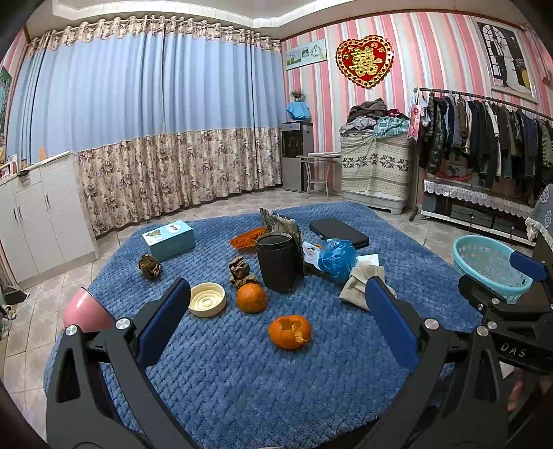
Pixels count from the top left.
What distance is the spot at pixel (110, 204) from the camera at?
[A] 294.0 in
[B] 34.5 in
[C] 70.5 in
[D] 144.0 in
[C]
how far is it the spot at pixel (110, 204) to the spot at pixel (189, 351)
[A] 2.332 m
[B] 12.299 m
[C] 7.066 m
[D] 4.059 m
[A]
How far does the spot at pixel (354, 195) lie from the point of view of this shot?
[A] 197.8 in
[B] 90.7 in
[B]
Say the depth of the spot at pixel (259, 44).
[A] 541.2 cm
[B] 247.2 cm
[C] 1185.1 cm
[B]
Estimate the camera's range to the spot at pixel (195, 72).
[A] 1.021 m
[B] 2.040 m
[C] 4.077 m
[B]
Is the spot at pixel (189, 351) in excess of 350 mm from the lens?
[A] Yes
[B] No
[B]
